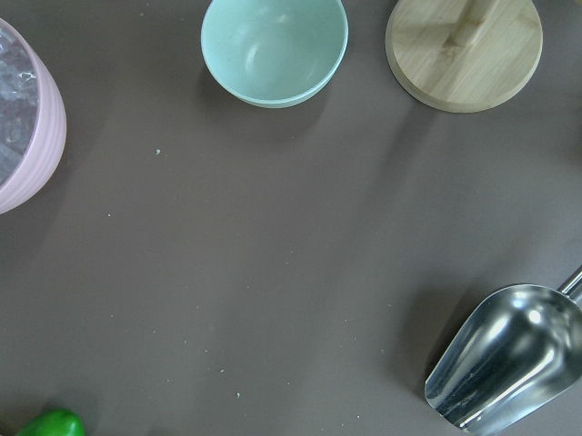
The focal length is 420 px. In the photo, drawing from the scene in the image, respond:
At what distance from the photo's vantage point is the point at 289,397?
1.289ft

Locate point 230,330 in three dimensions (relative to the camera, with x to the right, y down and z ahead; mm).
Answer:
(-59, 110, 405)

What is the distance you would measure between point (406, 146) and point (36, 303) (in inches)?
15.89

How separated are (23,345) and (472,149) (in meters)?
0.486

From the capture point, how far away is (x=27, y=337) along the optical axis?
1.382 ft

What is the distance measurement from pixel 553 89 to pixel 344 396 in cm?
35.7

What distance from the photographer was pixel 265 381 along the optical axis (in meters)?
0.397

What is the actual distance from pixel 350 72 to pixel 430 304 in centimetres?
24.3

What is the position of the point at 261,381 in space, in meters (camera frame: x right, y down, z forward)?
(-0.029, 0.155, 0.397)

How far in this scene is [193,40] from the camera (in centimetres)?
44.7

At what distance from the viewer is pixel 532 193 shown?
39.7 centimetres

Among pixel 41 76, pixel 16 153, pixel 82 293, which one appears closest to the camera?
pixel 41 76

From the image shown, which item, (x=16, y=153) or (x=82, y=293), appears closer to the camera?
(x=16, y=153)

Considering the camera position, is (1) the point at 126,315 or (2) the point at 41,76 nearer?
(2) the point at 41,76

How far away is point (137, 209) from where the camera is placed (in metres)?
0.429

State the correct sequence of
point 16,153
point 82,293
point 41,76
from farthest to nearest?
point 82,293
point 16,153
point 41,76

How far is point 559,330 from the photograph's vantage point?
0.350 m

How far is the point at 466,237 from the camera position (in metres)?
0.398

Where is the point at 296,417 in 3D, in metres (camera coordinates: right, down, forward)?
(0.004, 0.187, 0.390)

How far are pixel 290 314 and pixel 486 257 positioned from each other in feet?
0.631

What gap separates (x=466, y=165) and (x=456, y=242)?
7.5cm

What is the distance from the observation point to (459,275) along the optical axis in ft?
1.291

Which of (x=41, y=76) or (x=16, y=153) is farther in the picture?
(x=16, y=153)
